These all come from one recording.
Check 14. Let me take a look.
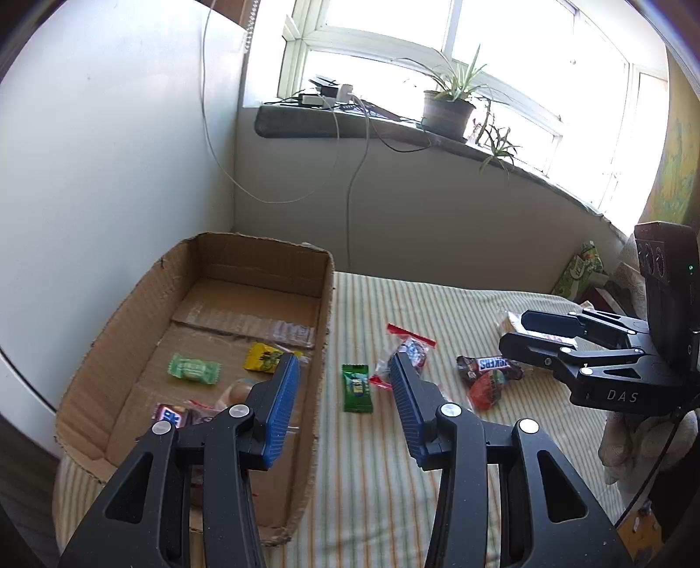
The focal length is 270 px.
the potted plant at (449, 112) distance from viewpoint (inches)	20
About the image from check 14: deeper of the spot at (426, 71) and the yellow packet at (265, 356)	spot at (426, 71)
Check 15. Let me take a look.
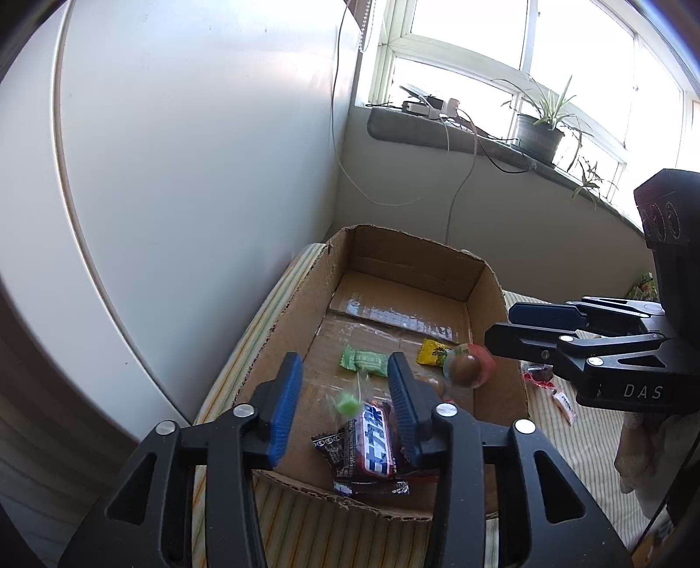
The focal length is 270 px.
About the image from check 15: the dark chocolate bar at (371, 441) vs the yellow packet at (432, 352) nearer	dark chocolate bar
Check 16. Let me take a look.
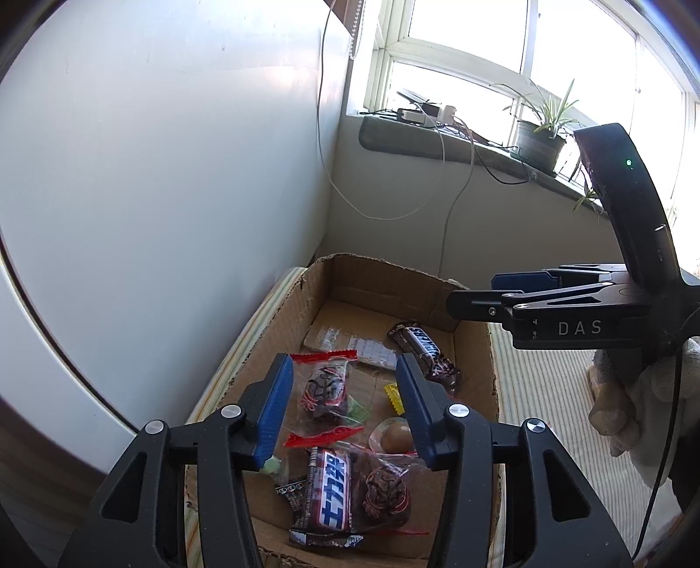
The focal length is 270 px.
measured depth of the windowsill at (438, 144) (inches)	20
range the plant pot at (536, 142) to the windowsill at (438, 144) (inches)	11
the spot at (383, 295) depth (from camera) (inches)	11
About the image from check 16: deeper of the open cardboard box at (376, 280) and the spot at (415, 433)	open cardboard box at (376, 280)
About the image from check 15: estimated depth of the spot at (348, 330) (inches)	10
